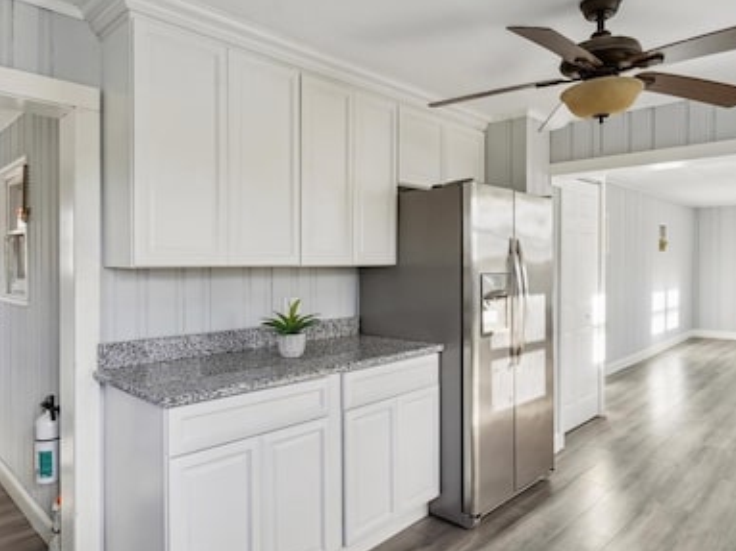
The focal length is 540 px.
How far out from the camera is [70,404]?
2294 mm

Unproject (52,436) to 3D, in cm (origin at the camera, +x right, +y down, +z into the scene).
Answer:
(-152, 77, 260)

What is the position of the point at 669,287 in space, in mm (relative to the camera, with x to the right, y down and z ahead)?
(4846, 176, 8677)

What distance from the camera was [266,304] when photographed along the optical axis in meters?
2.99

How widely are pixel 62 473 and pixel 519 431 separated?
7.97 feet

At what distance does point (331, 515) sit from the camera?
248cm

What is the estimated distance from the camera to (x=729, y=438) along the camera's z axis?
4.35 meters

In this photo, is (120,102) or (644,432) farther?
(644,432)

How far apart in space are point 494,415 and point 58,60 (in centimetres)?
277

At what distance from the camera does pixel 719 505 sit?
320 centimetres

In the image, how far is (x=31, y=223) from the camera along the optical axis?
2.99 meters

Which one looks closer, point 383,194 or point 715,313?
point 383,194

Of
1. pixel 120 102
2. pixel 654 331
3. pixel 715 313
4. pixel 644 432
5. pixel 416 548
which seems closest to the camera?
pixel 120 102

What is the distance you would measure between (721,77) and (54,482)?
427 centimetres

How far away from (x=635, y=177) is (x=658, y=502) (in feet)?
14.5

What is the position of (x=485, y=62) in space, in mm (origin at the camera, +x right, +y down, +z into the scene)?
(648, -1181, 2941)

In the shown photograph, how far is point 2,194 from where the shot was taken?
359 centimetres

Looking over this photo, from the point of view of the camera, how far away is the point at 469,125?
389cm

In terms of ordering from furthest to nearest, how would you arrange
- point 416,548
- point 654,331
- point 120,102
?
1. point 654,331
2. point 416,548
3. point 120,102

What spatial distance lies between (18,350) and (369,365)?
2156 millimetres

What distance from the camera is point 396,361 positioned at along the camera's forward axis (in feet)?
9.18

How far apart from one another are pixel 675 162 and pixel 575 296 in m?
1.59

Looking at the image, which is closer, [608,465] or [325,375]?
[325,375]
